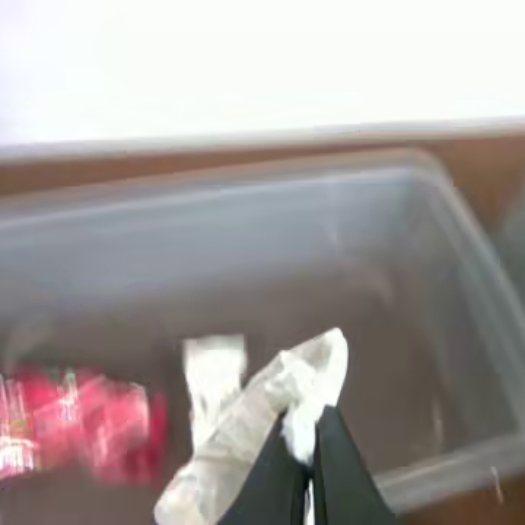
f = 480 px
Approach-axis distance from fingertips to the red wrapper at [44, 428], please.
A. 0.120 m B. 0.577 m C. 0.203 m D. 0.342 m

A

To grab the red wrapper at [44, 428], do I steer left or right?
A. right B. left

B

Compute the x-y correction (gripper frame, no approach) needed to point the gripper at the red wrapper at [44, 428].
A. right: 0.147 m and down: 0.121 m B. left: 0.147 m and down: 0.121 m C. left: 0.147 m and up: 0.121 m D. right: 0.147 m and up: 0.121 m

B

